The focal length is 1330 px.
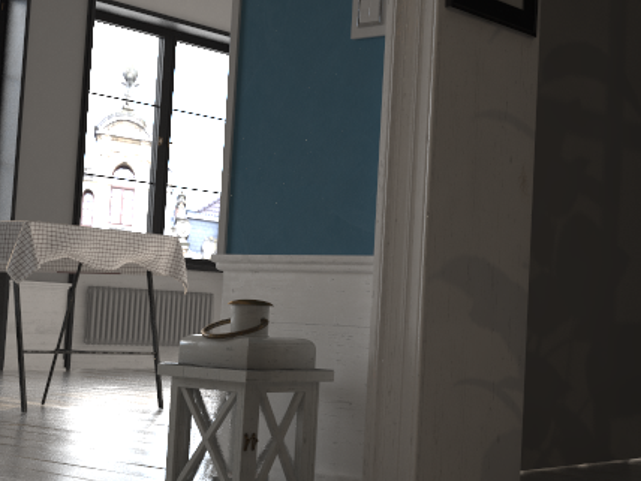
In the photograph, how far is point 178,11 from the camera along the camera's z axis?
1014 centimetres

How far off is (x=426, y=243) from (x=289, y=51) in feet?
2.30

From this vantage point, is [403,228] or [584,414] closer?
[403,228]

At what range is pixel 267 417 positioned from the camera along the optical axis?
3.01 metres

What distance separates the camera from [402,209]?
10.0ft

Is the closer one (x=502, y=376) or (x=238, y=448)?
(x=238, y=448)

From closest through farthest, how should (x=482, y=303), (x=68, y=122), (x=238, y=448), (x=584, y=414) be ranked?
(x=238, y=448) → (x=482, y=303) → (x=584, y=414) → (x=68, y=122)

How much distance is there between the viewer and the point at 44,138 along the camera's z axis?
366 inches

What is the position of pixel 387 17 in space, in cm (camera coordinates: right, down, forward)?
(16, -52, 311)

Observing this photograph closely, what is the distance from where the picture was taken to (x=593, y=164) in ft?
14.3

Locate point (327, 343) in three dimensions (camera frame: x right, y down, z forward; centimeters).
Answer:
(2, 25, 323)

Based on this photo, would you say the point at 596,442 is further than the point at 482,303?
Yes

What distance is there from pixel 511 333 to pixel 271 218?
2.21 feet

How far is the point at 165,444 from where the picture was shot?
4.50 metres

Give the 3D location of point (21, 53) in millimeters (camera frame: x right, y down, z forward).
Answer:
(-1976, -1252, 9135)

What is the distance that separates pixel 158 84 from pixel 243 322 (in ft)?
24.3

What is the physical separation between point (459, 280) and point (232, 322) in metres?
0.53

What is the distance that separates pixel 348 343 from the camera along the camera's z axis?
10.4 feet

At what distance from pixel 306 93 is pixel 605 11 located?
59.9 inches

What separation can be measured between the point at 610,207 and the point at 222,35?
6.39 m

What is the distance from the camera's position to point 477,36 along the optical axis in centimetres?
315

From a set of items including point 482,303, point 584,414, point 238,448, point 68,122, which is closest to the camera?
point 238,448

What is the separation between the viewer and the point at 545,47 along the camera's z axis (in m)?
4.16
